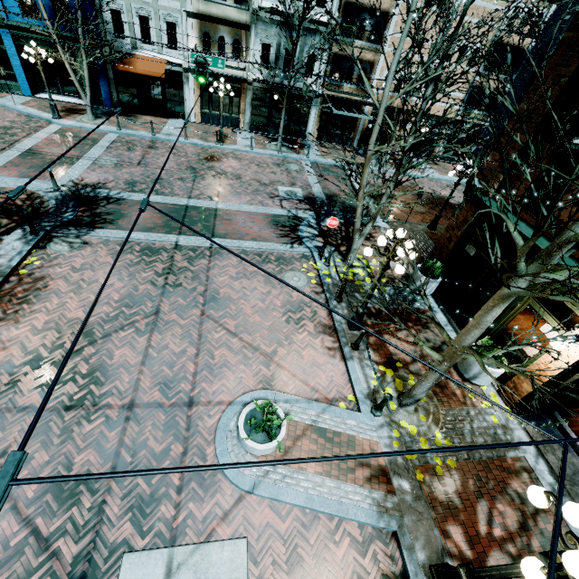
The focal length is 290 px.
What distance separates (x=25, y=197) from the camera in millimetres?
11633

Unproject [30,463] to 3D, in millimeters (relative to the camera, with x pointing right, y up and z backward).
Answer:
(-4956, -3330, -5535)

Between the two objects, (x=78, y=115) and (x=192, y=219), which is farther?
(x=78, y=115)

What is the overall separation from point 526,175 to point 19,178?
1740cm

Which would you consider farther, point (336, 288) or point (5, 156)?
point (5, 156)

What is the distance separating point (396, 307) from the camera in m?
10.5

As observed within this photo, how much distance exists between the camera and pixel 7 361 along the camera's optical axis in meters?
6.85

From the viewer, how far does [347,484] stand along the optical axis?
610 cm

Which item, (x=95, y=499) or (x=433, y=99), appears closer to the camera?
(x=95, y=499)

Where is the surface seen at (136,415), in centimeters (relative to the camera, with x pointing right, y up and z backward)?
(-343, -283, -648)

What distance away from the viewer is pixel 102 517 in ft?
16.9

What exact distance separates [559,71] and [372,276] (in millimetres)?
7436

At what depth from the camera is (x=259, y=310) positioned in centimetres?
942

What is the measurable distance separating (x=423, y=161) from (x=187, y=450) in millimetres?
10115

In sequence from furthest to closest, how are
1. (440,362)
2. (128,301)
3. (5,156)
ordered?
(5,156)
(128,301)
(440,362)

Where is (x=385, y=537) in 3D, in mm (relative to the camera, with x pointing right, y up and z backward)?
(1886, -4862, -5668)

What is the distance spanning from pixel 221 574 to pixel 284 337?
523cm

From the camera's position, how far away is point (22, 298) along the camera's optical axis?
8.16 meters

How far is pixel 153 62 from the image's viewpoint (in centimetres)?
1902

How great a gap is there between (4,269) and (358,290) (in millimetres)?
11314

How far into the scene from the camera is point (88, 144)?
53.4 feet

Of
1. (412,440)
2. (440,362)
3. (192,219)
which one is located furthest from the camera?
(192,219)

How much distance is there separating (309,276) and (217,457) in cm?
691
